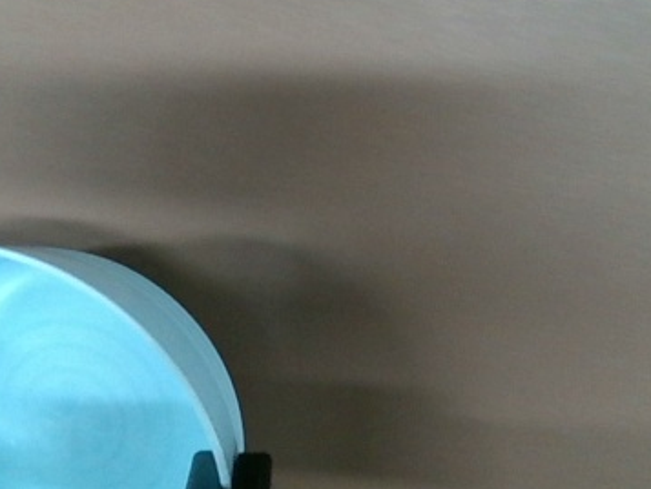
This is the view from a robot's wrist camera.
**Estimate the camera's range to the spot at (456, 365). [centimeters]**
approximately 19.3 cm

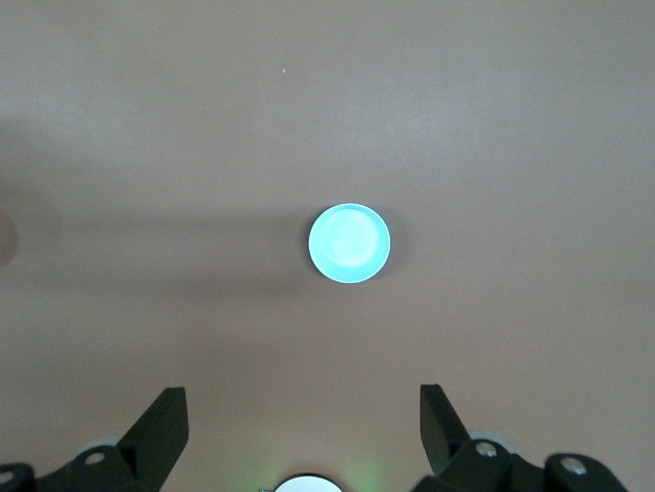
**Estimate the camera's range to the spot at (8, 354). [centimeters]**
approximately 68.9 cm

